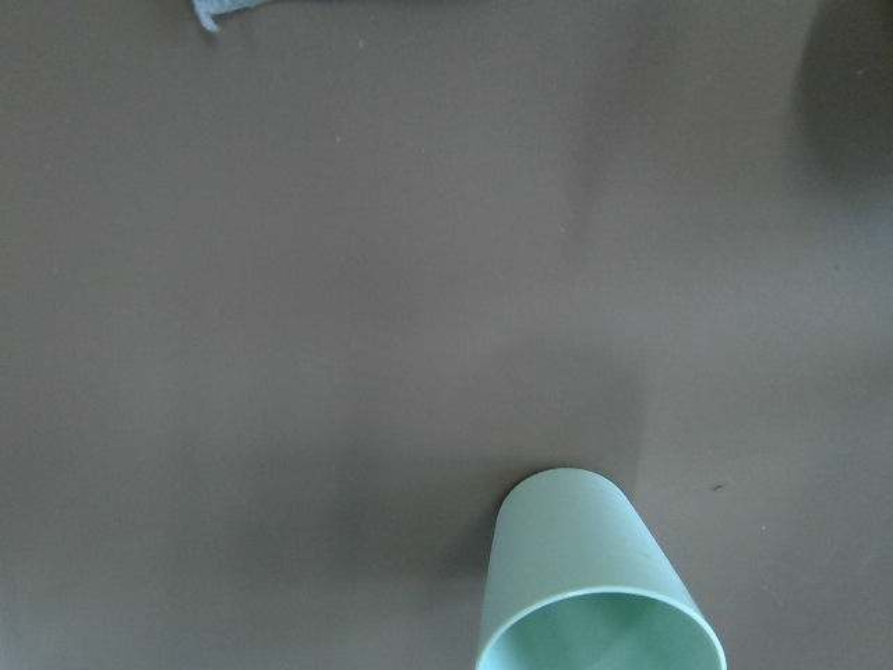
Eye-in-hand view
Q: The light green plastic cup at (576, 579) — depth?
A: From the lens, the light green plastic cup at (576, 579) is about 191 millimetres away.
